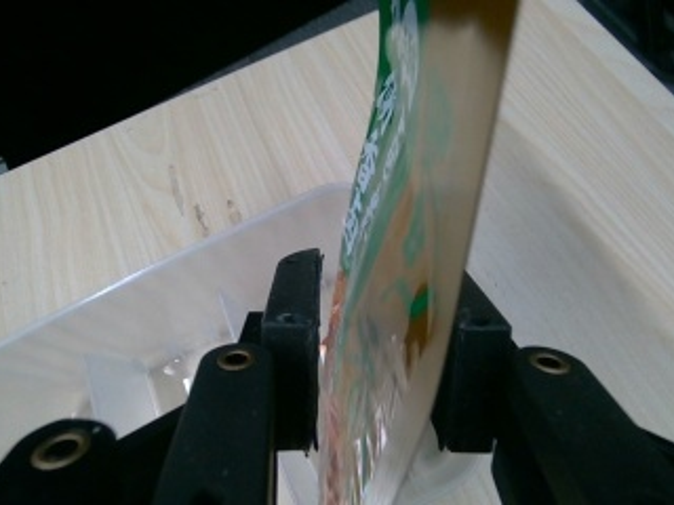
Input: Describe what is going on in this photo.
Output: A black two-fingered gripper is holding a thin, shiny package with green and tan parts and some white writing. Below it is a translucent white plastic bin on a light wood-grain surface. The area at the top left is very dark.
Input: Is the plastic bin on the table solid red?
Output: No, the bin is a translucent white.
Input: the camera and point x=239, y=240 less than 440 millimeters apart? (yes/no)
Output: yes
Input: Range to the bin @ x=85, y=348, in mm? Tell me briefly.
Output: The bin @ x=85, y=348 sits about 242 millimeters away.
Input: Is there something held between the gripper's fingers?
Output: Yes, a thin, shiny package is held between them.
